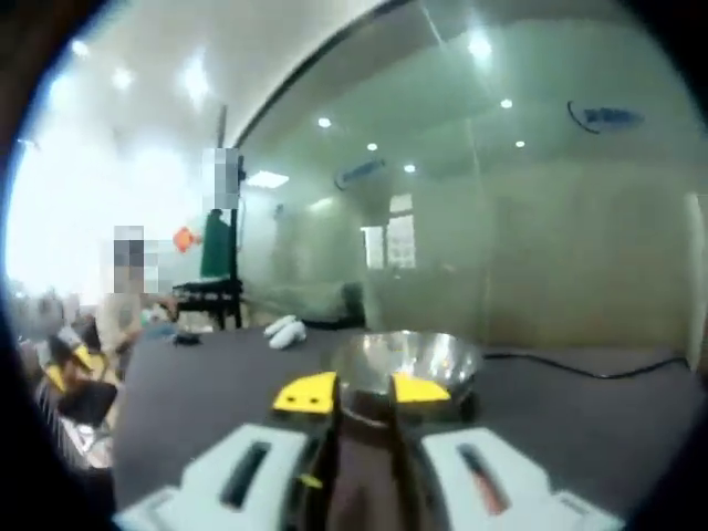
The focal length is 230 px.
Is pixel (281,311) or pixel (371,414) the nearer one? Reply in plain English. Pretty sure it's pixel (371,414).
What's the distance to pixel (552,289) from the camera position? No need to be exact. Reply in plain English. It's 386 millimeters away.
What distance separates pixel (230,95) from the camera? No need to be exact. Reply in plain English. Depth: 1588 millimeters.
